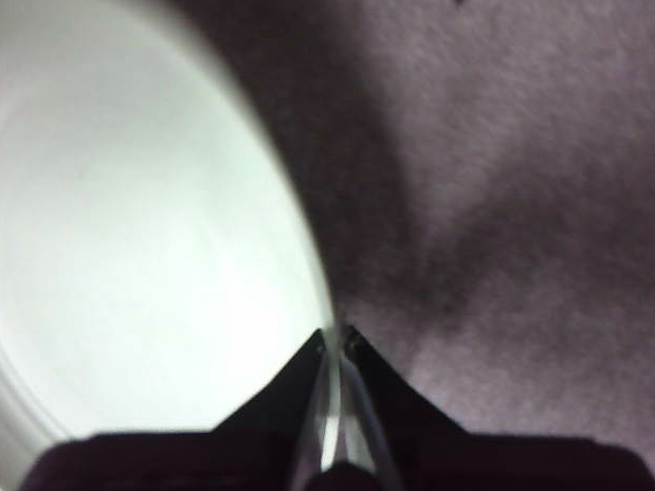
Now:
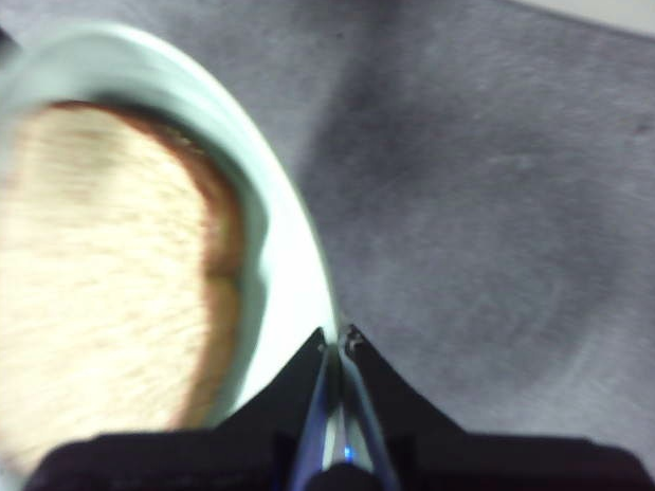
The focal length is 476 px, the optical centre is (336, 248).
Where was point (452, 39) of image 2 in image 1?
out of view
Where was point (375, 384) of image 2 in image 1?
on the gripper
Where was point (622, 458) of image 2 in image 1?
on the gripper
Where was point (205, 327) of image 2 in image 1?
out of view
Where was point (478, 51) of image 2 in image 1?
out of view
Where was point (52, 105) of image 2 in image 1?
out of view
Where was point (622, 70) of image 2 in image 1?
out of view
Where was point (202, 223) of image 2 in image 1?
out of view
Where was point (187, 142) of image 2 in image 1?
out of view
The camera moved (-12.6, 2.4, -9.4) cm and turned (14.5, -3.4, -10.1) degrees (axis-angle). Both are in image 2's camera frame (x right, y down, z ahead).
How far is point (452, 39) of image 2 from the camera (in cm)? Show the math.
Match in image 1: out of view, so can't triangulate
Depth ≈ 29.1 cm
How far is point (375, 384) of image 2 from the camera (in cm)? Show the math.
Match in image 1: it moves with the camera, so can't triangulate
Depth ≈ 9.7 cm
